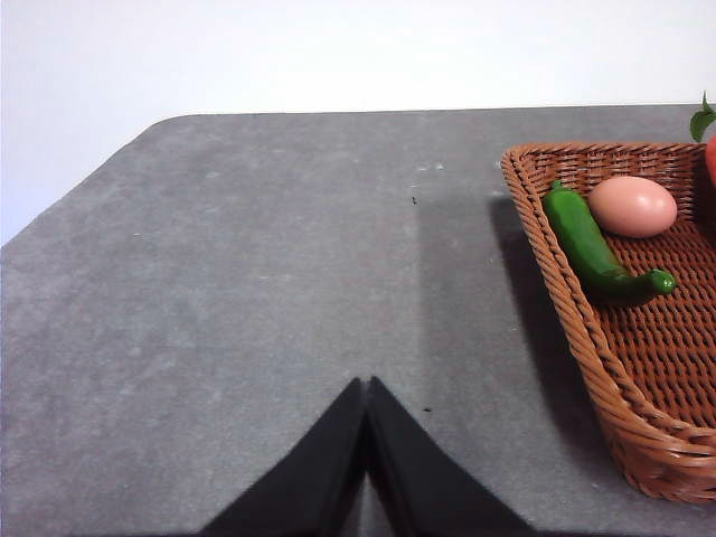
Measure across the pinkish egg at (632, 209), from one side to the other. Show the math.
True span ≈ 4.3 cm
Opposite edges: (632, 177), (632, 236)
Span in pixels = 236 - 177 = 59 px
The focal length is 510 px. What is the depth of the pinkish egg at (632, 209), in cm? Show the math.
Depth = focal length · true span / span in pixels = 510 · 4.3 / 59 = 37.2 cm
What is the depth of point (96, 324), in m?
0.336
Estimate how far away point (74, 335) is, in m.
0.328
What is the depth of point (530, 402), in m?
0.269
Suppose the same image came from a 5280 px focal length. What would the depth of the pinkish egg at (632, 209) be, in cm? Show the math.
Depth = focal length · true span / span in pixels = 5280 · 4.3 / 59 = 384.8 cm
